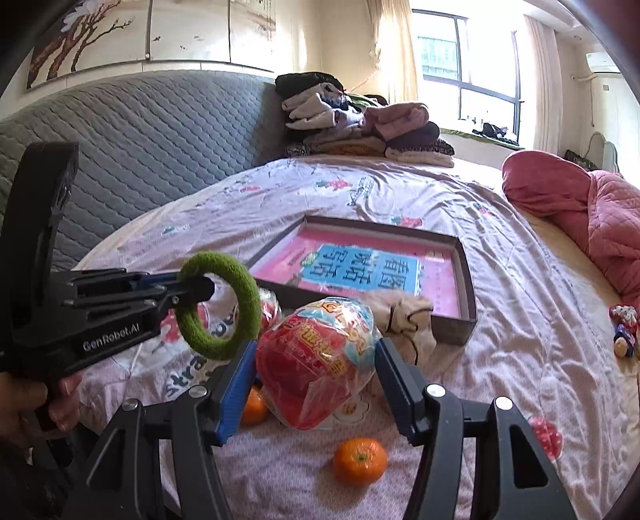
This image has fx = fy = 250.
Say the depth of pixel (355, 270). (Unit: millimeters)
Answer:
Roughly 360 mm
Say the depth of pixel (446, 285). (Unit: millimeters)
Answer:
Roughly 317 mm
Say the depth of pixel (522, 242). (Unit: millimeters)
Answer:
Roughly 416 mm
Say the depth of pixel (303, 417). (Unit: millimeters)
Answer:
Roughly 87 mm
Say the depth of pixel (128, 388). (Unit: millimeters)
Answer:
Roughly 196 mm
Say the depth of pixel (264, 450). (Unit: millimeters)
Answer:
Roughly 159 mm
